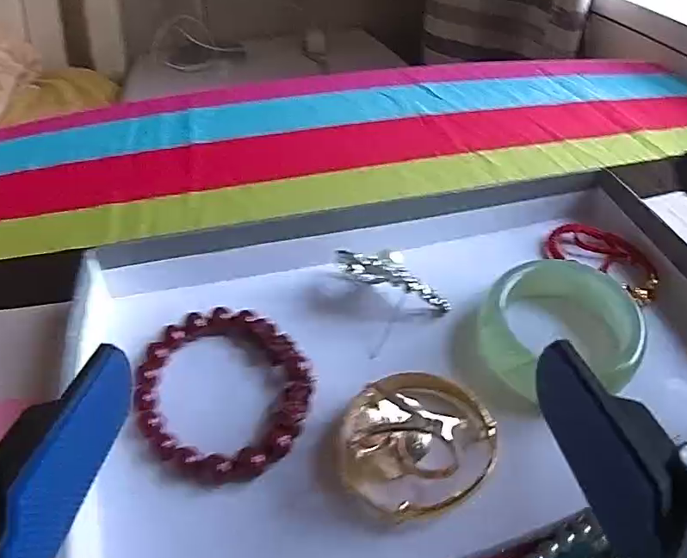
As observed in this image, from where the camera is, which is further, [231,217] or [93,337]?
[231,217]

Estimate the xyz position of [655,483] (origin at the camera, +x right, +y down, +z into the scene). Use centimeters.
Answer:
(4.7, 3.3, 6.8)

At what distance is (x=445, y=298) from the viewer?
0.838 feet

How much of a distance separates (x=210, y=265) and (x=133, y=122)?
224 mm

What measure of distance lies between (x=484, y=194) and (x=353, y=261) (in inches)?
3.38

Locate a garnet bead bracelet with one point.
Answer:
(222, 394)

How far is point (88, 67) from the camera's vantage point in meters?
0.947

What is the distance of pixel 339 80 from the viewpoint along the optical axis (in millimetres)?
472

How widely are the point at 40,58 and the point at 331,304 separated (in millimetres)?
992

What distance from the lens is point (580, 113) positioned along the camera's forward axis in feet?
1.412

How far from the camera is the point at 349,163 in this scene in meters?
0.358

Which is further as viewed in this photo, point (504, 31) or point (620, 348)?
point (504, 31)

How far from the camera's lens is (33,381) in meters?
0.214

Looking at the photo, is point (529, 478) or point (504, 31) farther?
point (504, 31)

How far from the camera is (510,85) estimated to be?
475mm

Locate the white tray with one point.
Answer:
(665,418)

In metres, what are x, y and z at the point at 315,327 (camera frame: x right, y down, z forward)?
(-0.013, 0.022, 0.242)

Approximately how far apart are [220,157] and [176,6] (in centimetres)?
78.4

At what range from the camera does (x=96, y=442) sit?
96mm
